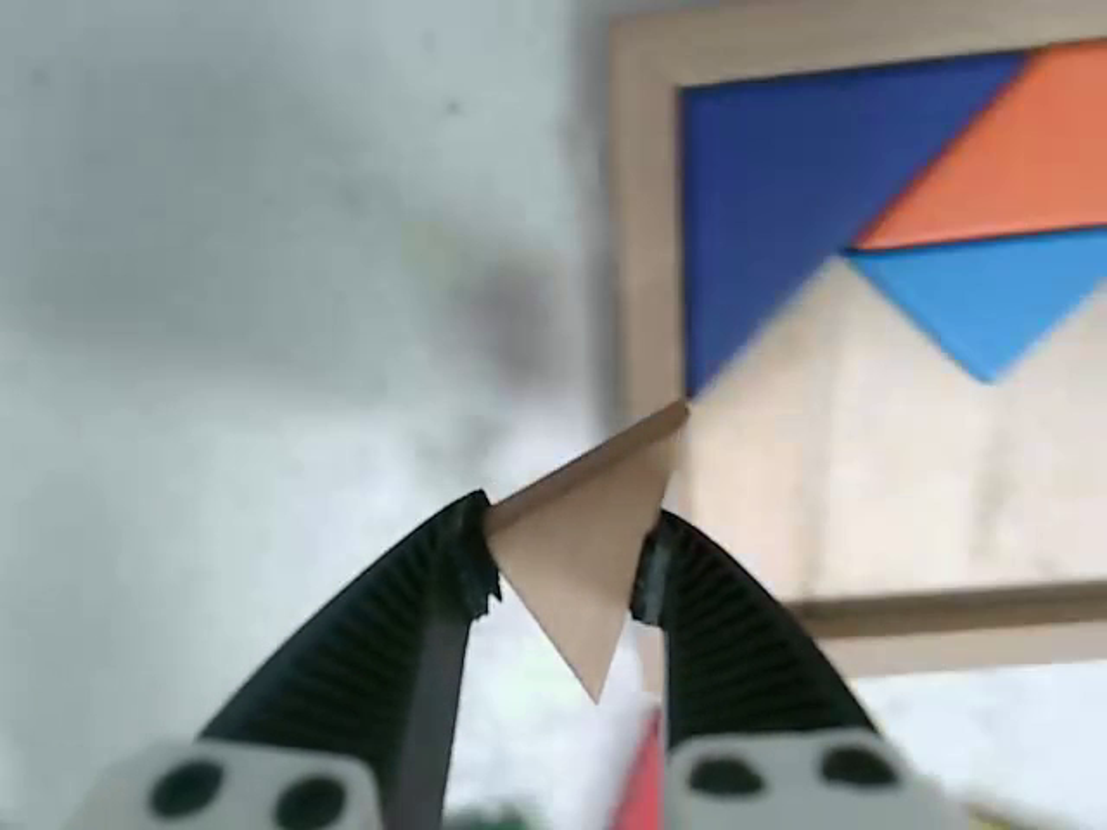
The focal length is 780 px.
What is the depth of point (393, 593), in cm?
10.2
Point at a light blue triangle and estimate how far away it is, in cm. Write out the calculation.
Position in the image: (986, 294)
Endpoints: (976, 241), (989, 379)
Size in pixels = sqrt((989 - 976)**2 + (379 - 241)**2) = 139 px
Actual size ~ 2.4 cm
Depth = focal length * actual size / size in pixels = 780 * 2.4 / 139 = 13.5 cm
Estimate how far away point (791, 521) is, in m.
0.150
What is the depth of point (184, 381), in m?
0.135
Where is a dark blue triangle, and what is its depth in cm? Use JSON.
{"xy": [796, 191], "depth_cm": 12.0}
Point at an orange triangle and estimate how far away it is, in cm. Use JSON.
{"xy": [1021, 156], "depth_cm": 11.8}
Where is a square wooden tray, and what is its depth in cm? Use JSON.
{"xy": [640, 225], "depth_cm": 12.2}
